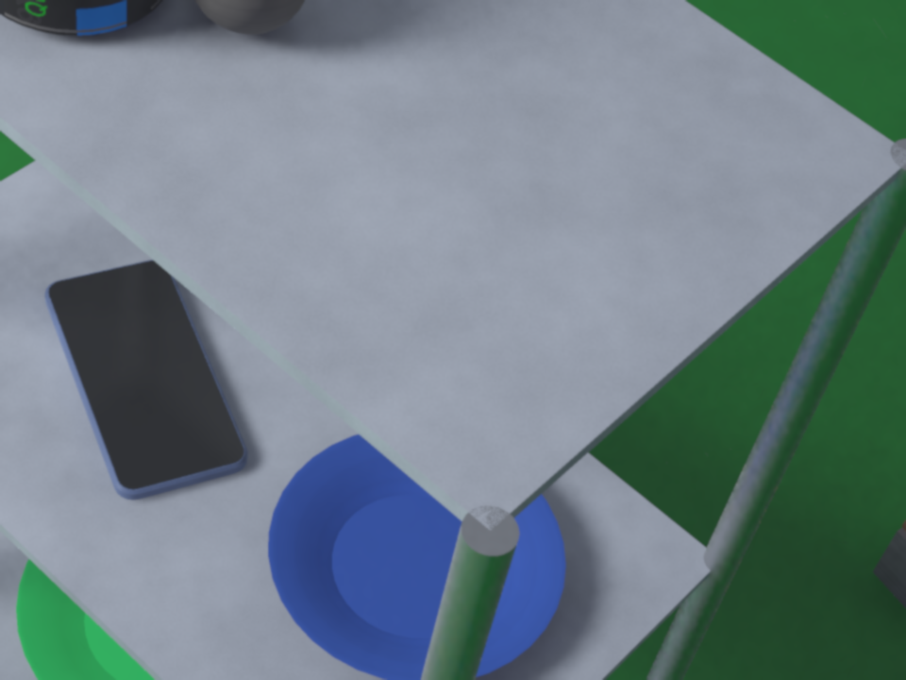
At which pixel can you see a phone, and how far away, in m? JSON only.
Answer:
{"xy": [144, 380], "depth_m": 0.969}

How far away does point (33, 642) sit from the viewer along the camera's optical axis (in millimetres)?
1185

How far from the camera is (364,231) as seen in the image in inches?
25.99

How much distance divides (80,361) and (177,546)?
0.120 m

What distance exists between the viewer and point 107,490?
93.3 cm

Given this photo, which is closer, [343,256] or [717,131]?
[343,256]

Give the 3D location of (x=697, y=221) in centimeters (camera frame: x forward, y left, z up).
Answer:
(68.6, -9.1, 4.4)

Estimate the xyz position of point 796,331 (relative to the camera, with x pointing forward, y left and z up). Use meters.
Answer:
(1.477, -0.275, 0.006)

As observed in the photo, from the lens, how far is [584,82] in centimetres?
72.4

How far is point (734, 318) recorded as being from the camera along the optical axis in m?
0.664

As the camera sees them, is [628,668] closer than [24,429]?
No

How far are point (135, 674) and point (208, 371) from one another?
0.309m

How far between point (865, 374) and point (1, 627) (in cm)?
68.9

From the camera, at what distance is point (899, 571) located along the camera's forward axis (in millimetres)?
1317

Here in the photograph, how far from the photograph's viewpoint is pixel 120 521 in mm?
923

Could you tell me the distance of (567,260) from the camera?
665 mm

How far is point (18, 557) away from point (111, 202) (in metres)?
0.648

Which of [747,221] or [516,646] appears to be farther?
[516,646]
